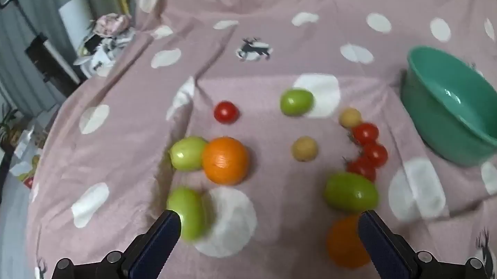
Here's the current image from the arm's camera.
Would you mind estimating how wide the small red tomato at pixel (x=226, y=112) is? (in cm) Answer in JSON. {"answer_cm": 2.8}
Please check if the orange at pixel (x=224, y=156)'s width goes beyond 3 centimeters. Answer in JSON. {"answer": true}
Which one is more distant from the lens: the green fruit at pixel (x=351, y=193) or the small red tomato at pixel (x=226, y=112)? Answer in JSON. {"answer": "small red tomato"}
